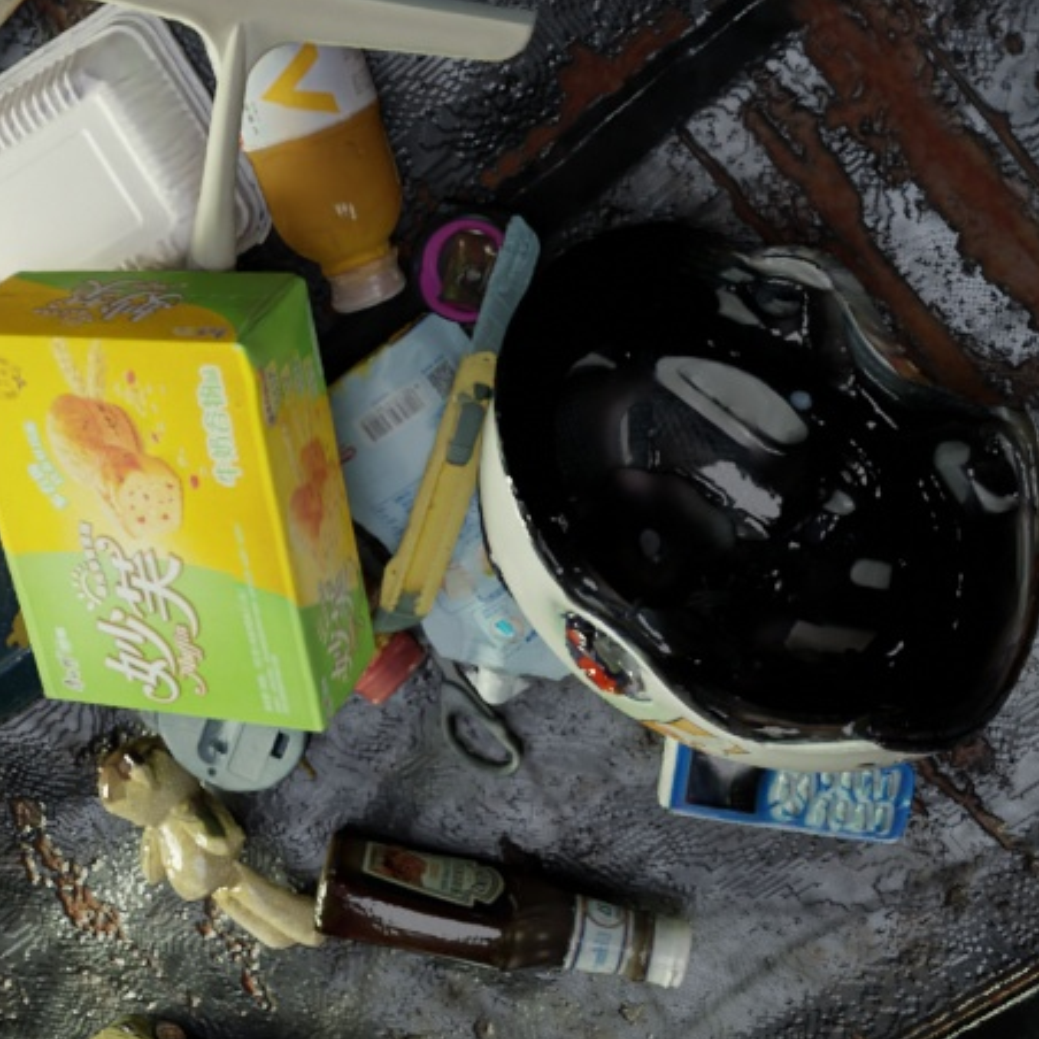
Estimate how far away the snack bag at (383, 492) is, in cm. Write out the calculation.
Opposite edges: (425, 314), (536, 680)
True span ≈ 19.0 cm
Span in the image = √((536 − 425)² + (680 − 314)²) = 382 px
Focal length ≈ 2110 px
Depth = focal length × true span / span in the image = 2110 × 19.0 / 382 = 104.9 cm
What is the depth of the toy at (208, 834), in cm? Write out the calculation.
Opposite edges: (122, 741), (315, 946)
True span ≈ 15.3 cm
Span in the image = √((315 − 122)² + (946 − 741)²) = 282 px
Depth = focal length × true span / span in the image = 2110 × 15.3 / 282 = 114.5 cm
